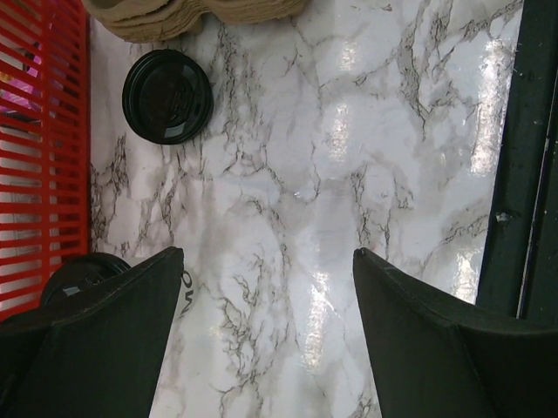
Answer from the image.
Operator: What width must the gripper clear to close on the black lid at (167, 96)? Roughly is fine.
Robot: Somewhere near 9 centimetres.
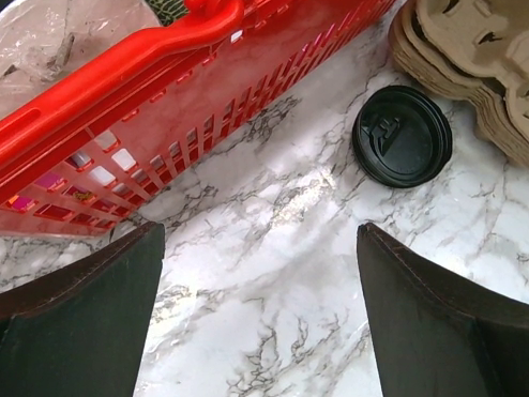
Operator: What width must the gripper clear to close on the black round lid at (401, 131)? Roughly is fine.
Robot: Somewhere near 9 centimetres.
